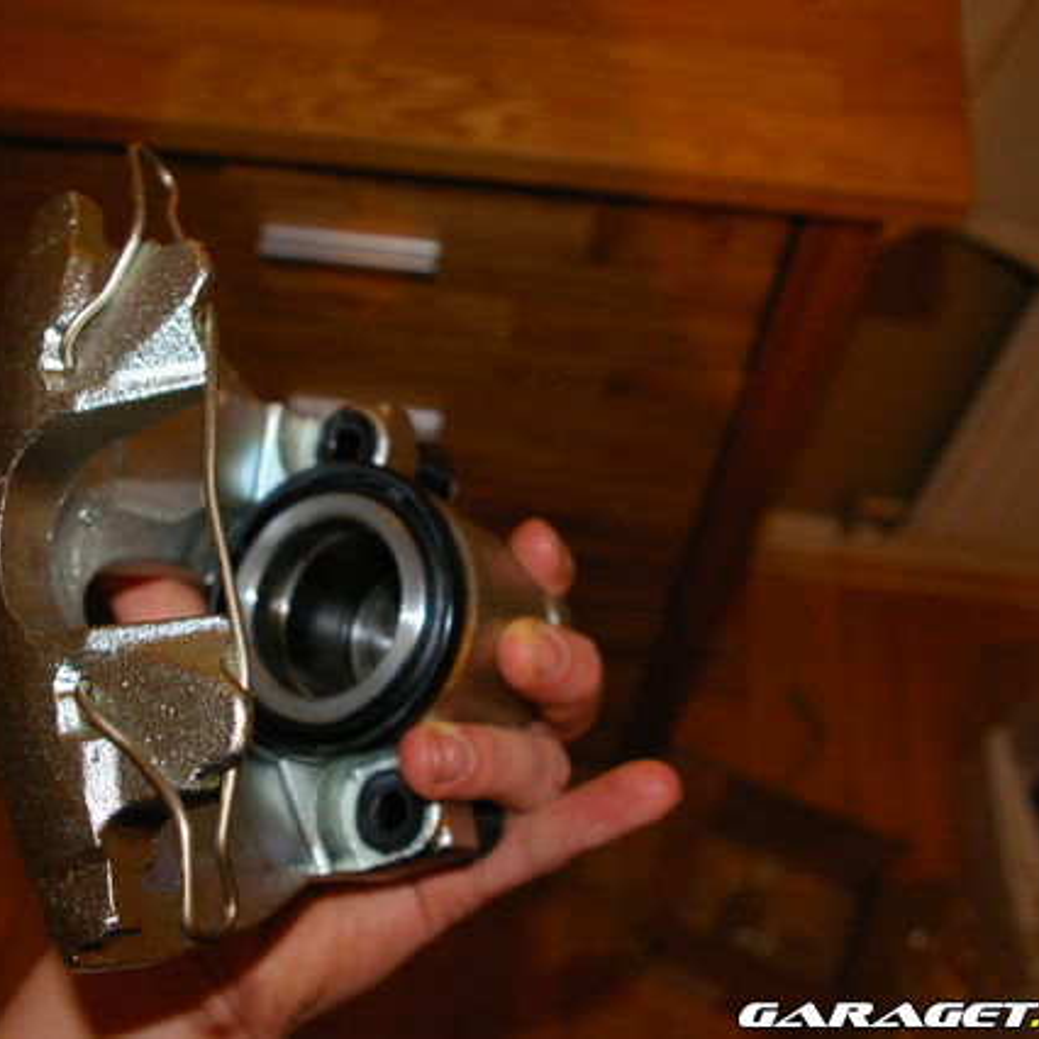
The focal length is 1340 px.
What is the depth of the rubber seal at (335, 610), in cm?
30.3
